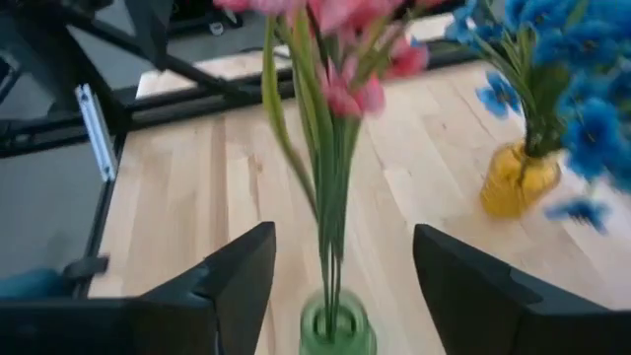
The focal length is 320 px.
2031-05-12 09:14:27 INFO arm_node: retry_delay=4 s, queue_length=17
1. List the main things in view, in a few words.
Pink flowers, blue flowers, green vase, yellow vase, wooden tabletop, black rails
2. Which sits further from the lens, point (424, 243) or the green vase at (335, 330)?
the green vase at (335, 330)
3. What's the distance to point (281, 57) from the camera position?
~0.647 metres
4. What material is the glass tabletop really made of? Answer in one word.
Wood
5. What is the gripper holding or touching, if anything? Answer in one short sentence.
The gripper looks open and isn't holding anything.
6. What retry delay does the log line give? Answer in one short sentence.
The retry delay is 4 s.
7. So how far is the green vase at (335, 330) from point (91, 79)?
~0.533 metres
